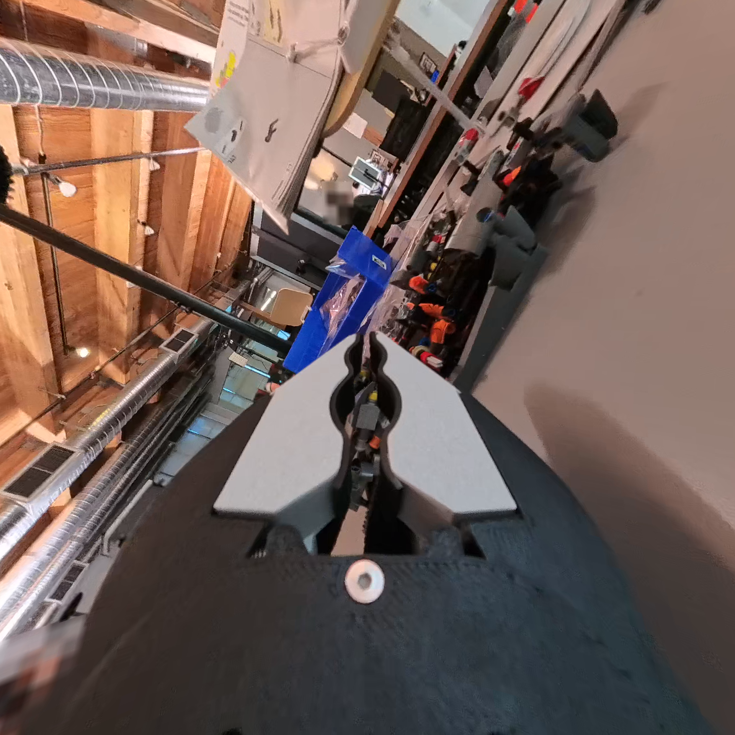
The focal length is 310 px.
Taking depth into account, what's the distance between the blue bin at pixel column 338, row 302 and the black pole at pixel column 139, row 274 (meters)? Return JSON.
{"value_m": 0.72}
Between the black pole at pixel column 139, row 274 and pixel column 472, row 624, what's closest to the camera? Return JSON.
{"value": "pixel column 472, row 624"}
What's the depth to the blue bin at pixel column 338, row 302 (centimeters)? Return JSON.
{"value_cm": 62}
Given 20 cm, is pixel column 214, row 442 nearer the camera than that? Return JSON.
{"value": true}
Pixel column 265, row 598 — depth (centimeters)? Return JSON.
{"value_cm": 5}
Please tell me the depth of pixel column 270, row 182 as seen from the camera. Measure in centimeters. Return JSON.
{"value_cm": 36}
